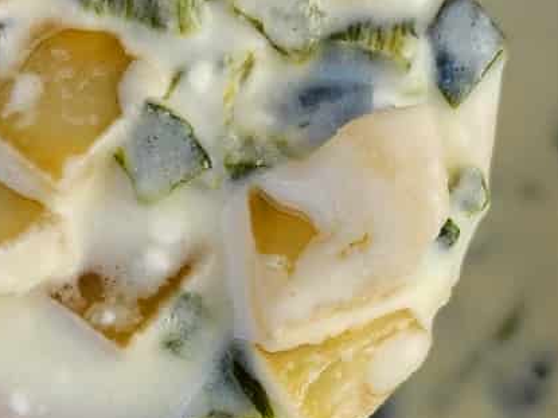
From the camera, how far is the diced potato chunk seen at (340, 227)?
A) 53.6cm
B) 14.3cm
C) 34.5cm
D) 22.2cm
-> D
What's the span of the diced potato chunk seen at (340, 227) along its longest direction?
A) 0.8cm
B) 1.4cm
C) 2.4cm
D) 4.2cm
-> C
